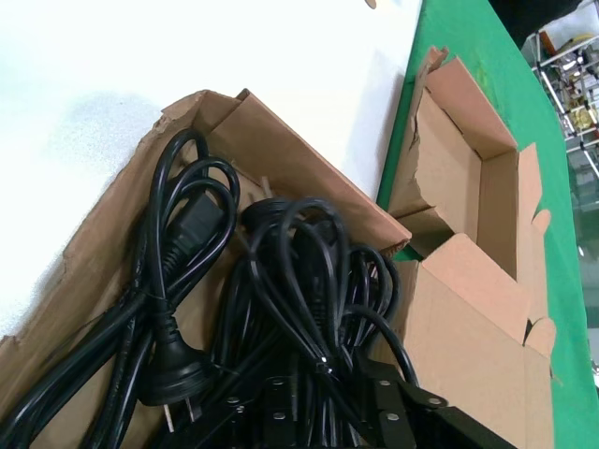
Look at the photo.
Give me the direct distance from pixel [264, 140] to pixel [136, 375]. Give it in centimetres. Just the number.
15.3

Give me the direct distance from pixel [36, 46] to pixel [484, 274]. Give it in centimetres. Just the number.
37.6

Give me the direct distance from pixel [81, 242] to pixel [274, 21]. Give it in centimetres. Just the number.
27.6

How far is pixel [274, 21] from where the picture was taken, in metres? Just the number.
0.338

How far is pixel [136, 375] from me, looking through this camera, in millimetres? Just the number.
173

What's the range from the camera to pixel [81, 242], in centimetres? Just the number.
15.8

